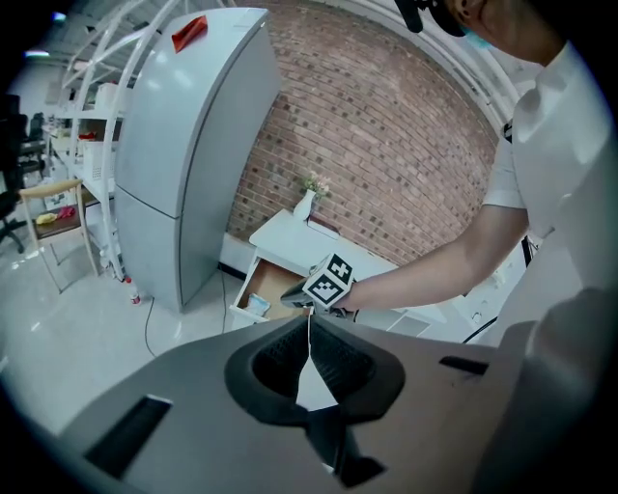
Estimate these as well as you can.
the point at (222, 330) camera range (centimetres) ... 88
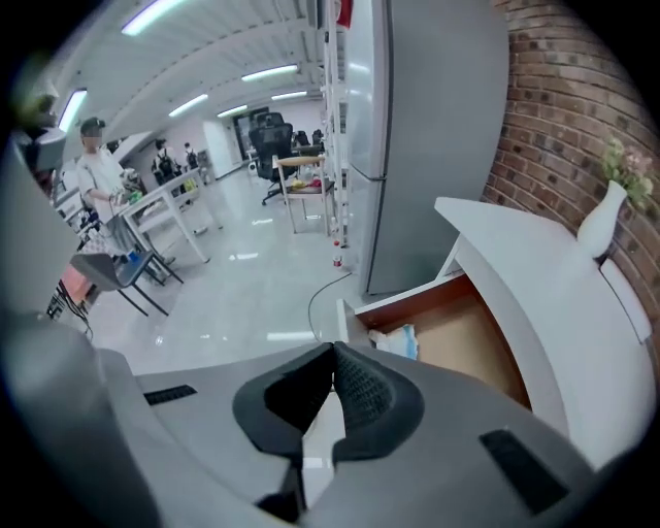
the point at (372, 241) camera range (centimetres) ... 75
